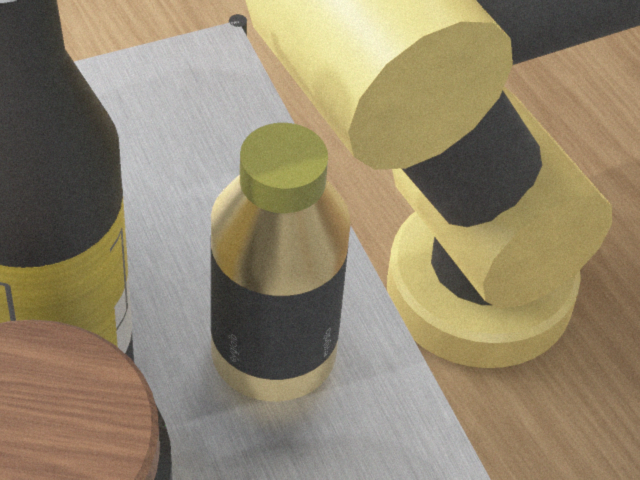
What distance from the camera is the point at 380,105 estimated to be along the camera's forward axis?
0.725 metres

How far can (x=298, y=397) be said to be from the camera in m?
0.612

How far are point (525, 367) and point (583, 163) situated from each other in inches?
7.12

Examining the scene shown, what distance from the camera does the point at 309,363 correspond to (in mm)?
596

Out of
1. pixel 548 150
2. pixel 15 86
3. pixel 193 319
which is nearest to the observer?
pixel 15 86

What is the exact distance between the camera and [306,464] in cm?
59.3

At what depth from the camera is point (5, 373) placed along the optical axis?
46.5cm

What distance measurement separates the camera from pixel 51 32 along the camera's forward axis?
45.3cm

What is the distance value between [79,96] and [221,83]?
241mm

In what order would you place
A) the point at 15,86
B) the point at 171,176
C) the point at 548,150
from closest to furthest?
the point at 15,86 < the point at 171,176 < the point at 548,150

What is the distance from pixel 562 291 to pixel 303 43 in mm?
313

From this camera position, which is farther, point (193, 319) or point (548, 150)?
point (548, 150)

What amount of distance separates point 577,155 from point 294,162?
1.963 ft

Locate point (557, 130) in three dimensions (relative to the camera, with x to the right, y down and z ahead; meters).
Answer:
(0.168, -0.077, 1.115)

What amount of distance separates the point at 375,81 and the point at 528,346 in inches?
12.30

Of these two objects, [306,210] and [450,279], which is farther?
[450,279]

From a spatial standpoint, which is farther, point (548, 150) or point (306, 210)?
point (548, 150)

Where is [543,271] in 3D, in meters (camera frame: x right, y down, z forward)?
(0.132, 0.019, 0.932)

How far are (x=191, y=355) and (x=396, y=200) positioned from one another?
1.518ft

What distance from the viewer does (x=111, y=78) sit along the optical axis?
2.341ft

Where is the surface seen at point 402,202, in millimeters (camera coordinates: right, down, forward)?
(56, -25, 1066)

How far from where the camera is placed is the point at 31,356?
469mm

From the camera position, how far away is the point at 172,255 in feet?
2.139
